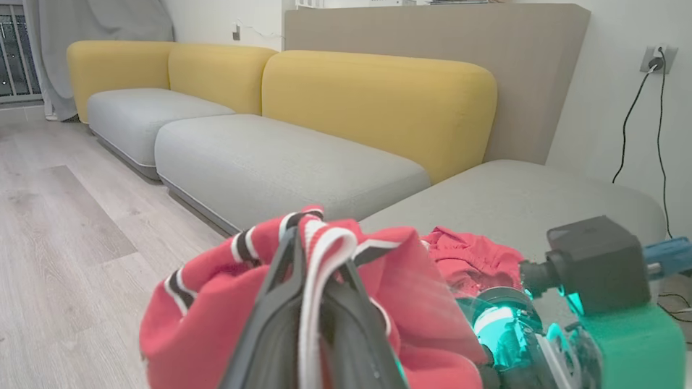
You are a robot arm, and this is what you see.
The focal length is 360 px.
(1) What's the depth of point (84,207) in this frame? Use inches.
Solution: Approximately 57in.
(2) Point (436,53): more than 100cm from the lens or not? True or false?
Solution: True
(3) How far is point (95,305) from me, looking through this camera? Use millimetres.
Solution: 946mm, roughly.
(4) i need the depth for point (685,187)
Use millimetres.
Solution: Roughly 1243mm from the viewpoint.
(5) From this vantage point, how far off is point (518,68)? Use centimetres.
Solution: The depth is 131cm.
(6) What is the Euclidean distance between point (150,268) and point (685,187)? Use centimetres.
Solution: roughly 184cm
